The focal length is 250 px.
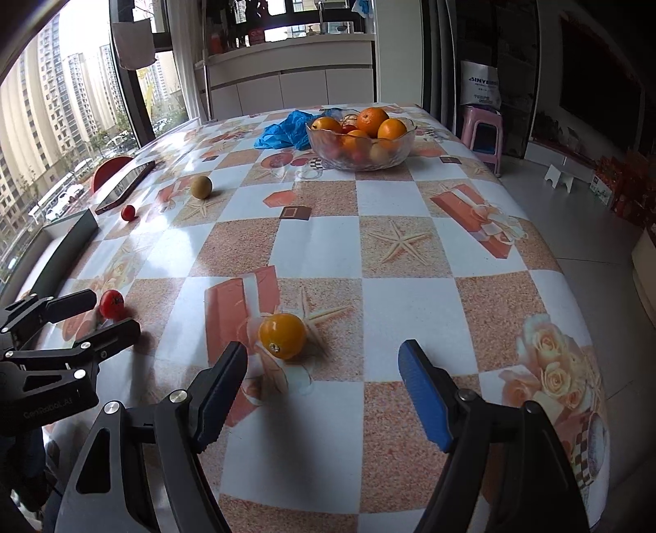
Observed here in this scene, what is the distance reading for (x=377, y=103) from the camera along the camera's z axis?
0.52 m

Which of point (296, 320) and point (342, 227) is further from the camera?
point (342, 227)

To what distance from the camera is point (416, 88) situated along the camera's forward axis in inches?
41.88

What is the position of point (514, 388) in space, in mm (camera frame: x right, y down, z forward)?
(103, 58, 96)

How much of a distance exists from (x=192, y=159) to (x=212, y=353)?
1.239ft

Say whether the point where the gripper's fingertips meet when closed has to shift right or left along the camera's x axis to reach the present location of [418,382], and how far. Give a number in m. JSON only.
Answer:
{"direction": "right", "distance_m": 0.037}

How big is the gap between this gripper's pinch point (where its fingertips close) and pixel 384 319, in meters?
0.04

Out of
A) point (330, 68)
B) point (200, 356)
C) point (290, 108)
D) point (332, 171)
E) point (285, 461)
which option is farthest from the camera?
point (290, 108)

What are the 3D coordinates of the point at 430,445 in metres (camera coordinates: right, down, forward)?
(0.050, 0.076, 0.089)

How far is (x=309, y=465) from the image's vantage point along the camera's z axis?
0.296 ft

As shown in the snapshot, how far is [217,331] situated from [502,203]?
26.9 centimetres

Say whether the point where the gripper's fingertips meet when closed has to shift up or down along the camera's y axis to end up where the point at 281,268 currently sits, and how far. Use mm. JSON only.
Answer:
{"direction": "up", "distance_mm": 44}

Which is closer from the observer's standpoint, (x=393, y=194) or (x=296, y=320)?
(x=296, y=320)

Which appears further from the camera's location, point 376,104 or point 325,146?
point 376,104

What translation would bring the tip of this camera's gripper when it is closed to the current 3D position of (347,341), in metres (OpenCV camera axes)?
(0.012, -0.004, 0.002)

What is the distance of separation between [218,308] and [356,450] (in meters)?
0.12

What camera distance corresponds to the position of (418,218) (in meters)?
0.19

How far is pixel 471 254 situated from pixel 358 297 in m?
0.09

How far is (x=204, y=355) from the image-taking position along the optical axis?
13.0 cm

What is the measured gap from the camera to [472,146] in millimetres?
1247

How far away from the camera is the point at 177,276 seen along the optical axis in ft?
0.57

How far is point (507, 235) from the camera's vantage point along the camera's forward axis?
0.544 feet

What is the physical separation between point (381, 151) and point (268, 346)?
209 millimetres

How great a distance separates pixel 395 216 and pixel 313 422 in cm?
16.3

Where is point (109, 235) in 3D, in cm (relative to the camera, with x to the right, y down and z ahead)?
(-28.1, -6.0, 24.1)

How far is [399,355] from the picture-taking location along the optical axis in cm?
11.5

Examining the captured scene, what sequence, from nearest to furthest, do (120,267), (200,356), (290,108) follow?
1. (200,356)
2. (120,267)
3. (290,108)
